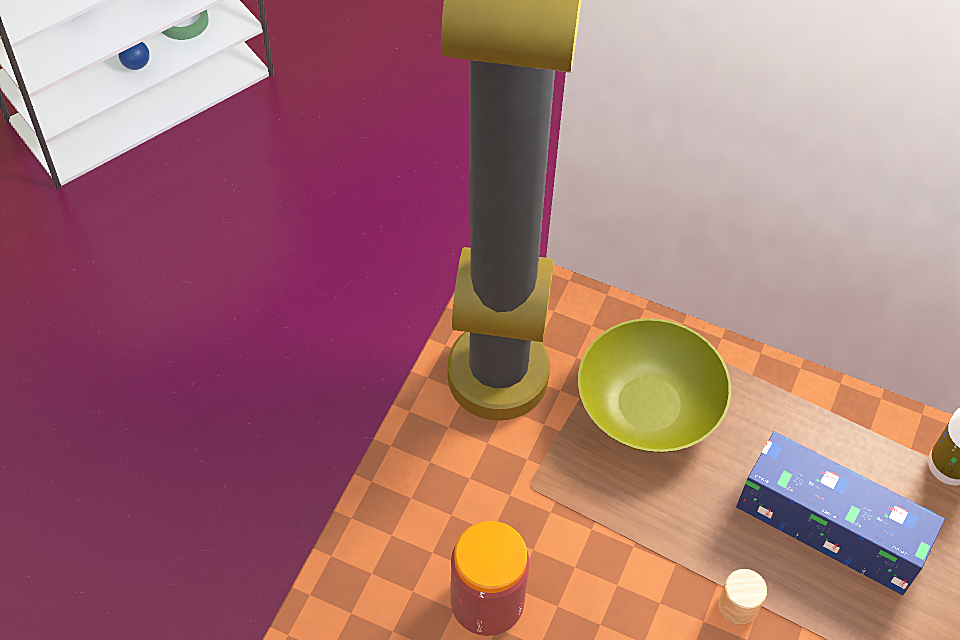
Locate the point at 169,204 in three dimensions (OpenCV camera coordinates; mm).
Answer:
(-613, -228, 2886)

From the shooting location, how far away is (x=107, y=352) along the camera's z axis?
2.70 metres

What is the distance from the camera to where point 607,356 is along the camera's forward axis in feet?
5.62

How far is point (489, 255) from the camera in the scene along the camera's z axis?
1.42 m

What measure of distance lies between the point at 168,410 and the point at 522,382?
3.743 feet

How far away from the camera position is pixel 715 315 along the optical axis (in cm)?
227.7

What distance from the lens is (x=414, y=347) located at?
8.932ft

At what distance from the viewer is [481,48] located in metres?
1.09

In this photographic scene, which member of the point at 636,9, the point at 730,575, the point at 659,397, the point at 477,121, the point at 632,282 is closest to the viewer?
the point at 477,121

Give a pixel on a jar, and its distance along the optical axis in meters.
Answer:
(489, 578), 1.449 meters

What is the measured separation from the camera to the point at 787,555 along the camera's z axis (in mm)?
1609

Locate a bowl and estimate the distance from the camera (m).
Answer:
(654,385), 1.717 m

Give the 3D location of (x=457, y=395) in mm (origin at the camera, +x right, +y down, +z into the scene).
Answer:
(-26, 87, 1688)

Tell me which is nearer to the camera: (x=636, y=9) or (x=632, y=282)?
(x=636, y=9)

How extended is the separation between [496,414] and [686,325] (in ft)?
0.88

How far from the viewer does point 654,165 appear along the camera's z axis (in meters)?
2.05

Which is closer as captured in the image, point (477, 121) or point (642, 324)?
point (477, 121)

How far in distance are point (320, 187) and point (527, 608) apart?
1509mm

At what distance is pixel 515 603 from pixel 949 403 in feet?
3.23
